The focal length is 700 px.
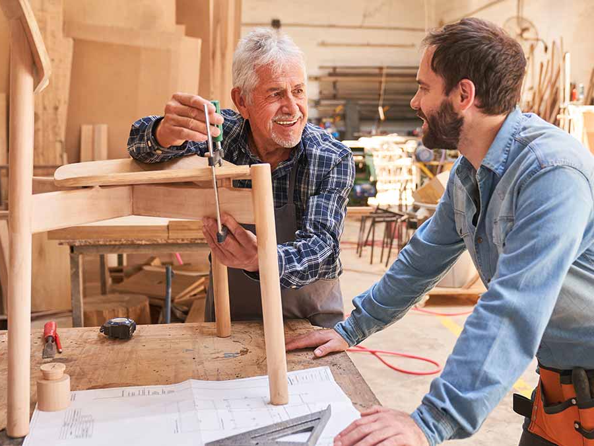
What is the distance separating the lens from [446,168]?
8947mm

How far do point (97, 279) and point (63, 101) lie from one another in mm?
1471

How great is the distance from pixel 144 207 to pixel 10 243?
0.37 m

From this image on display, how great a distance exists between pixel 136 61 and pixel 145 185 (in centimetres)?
453

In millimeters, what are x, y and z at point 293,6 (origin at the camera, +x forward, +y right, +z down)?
(15593, -78, -4786)

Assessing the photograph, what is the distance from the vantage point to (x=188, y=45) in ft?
19.7

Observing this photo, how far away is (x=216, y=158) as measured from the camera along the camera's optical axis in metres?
1.53

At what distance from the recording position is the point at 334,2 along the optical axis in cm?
1567

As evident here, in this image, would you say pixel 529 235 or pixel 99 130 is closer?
pixel 529 235

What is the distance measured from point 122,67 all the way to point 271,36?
4037 mm

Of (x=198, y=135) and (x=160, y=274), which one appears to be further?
(x=160, y=274)

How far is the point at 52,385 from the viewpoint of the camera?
5.00 feet

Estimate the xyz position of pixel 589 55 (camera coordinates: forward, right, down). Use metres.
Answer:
(10.25, 4.32, -2.47)

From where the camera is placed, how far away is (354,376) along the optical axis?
5.63ft

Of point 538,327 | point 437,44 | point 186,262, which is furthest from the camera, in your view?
point 186,262

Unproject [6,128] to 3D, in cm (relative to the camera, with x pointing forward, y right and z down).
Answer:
(626, -254, -82)

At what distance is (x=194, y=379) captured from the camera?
1.70 meters

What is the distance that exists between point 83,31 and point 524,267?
17.3 ft

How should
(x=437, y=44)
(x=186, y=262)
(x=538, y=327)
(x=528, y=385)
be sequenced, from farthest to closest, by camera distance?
(x=186, y=262) > (x=528, y=385) > (x=437, y=44) > (x=538, y=327)

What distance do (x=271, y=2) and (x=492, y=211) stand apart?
14.8m

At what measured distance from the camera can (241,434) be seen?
138 cm

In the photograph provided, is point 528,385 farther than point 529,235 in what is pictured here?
Yes

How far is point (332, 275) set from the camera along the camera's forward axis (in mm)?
2117
